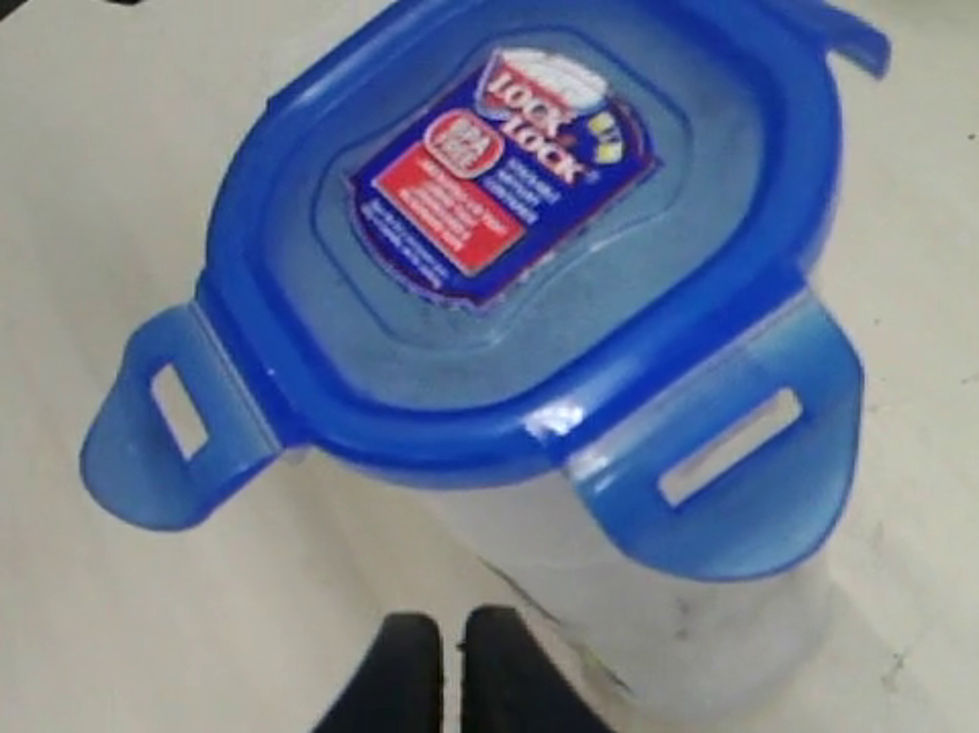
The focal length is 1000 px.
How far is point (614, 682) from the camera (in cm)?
27.7
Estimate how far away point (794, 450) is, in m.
0.12
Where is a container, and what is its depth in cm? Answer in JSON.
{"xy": [514, 239], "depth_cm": 12.5}
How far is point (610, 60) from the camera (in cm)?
13.2
